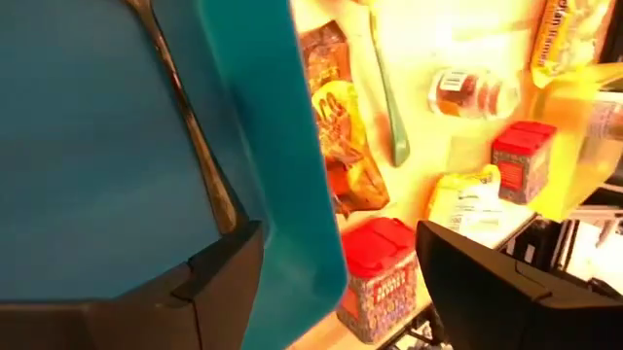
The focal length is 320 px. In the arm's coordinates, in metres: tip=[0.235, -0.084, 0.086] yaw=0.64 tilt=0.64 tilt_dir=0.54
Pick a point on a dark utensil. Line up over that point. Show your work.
Dark utensil: pixel (198, 145)
Spot straight below the gripper: (237, 162)
Offset right in the picture ≈ -0.018 m
Offset up in the picture ≈ 0.012 m
Picture right, in the arm's axes = (cos(yaw), sin(yaw)) = (cos(0.64), sin(0.64)) = (0.802, 0.597)
Picture up, in the arm's axes = (-sin(yaw), cos(yaw)) = (-0.597, 0.802)
Move = offset right * picture right + offset up * picture up = -0.018 * (0.802, 0.597) + 0.012 * (-0.597, 0.802) = (-0.022, -0.001) m
Target = tip + move = (0.235, -0.084) + (-0.022, -0.001) = (0.213, -0.085) m
Length of the move = sqrt((-0.022)^2 + (-0.001)^2) = 0.022 m
Lined up already (within 0.02 m)? 0.022 >= 0.02, so no
